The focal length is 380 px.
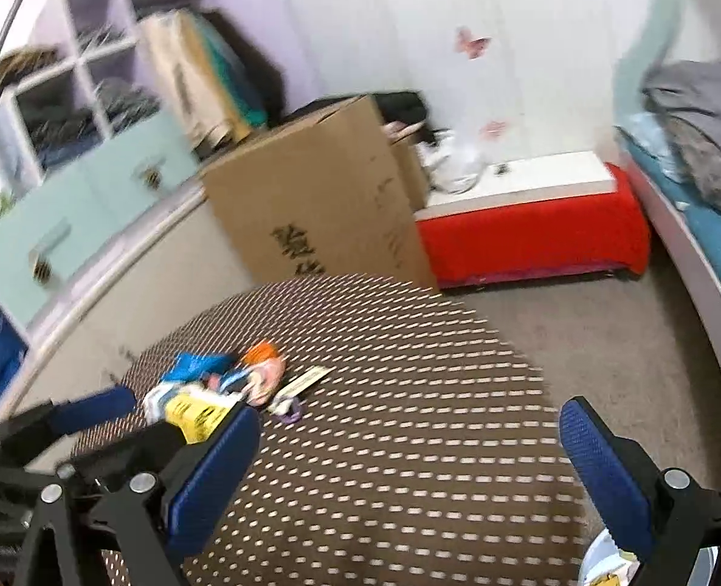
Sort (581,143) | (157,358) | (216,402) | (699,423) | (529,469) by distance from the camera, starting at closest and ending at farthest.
(529,469) < (216,402) < (157,358) < (699,423) < (581,143)

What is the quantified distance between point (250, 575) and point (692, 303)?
4.530 ft

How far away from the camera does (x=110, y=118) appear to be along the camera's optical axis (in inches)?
31.71

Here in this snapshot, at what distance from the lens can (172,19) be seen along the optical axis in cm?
89.2

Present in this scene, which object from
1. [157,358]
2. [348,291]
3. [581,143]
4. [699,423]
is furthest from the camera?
[581,143]

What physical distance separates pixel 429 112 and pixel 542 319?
2.902 ft

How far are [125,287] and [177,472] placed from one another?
882 millimetres

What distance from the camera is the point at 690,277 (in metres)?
0.65

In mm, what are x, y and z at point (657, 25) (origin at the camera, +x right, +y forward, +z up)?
(989, 733, 963)

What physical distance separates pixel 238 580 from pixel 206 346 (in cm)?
29.7

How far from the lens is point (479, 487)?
0.18 metres

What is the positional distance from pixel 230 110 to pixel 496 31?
0.95 m

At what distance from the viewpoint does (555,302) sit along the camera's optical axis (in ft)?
3.90

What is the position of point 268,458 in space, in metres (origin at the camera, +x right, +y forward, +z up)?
(-0.073, 0.259, -0.123)

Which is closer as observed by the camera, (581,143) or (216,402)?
(216,402)

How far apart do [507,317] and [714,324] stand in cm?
74.5

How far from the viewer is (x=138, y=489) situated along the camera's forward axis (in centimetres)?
6.7

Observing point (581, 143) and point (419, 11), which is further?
point (581, 143)

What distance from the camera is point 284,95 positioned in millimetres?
1288

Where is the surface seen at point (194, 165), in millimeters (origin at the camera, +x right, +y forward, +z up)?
(-542, 1070, 404)

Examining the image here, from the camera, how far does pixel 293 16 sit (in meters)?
1.19

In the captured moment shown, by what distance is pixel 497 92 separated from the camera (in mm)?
1180

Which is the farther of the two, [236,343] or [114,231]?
[114,231]
